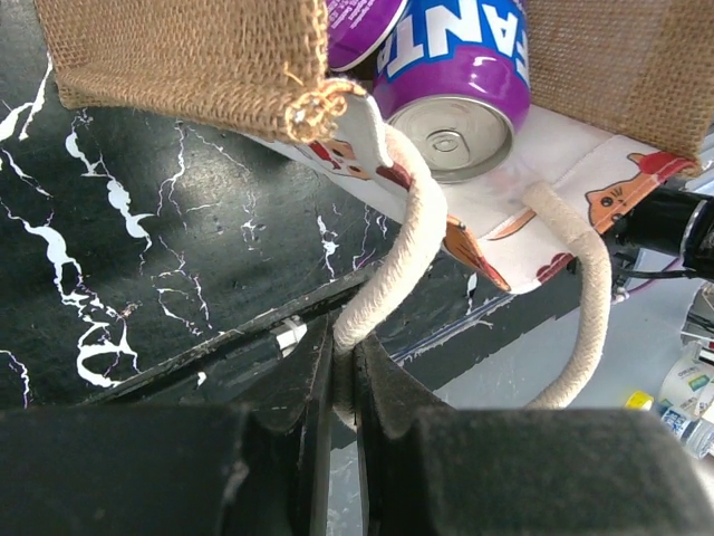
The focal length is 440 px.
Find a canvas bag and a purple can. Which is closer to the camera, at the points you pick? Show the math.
Canvas bag: at (623, 69), depth ~ 18.0 cm
Purple can: at (452, 88), depth ~ 15.8 cm
Comparison: 15.8 < 18.0
Closer to the camera: purple can
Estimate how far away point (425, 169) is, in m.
0.102
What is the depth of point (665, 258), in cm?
53.3
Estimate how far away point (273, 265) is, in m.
0.249
